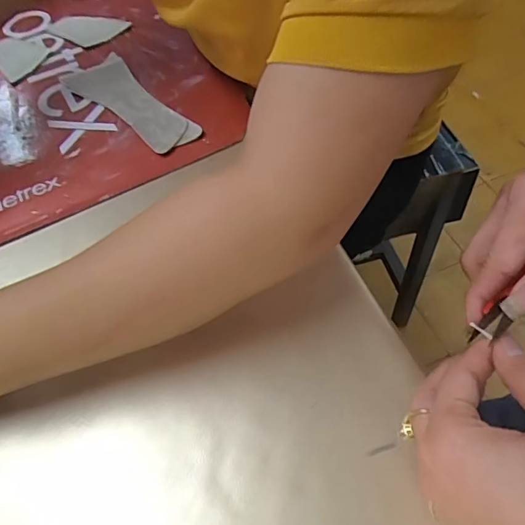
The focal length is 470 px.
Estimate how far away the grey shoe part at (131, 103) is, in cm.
45.0
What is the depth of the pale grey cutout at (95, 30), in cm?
53.6
